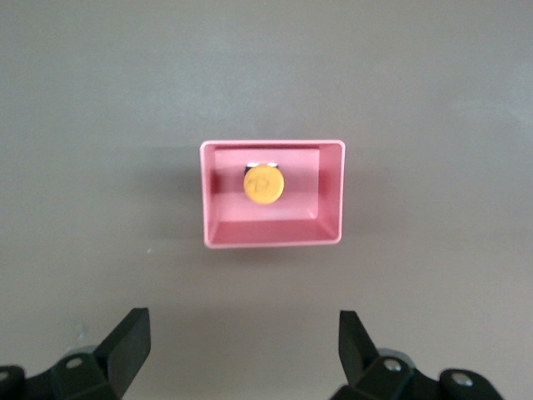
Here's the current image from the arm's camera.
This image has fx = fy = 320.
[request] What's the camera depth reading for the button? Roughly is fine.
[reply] Approx. 31 centimeters
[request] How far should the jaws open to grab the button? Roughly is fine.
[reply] Approx. 4 centimeters
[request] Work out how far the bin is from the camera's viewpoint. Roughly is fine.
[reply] Approx. 34 centimeters
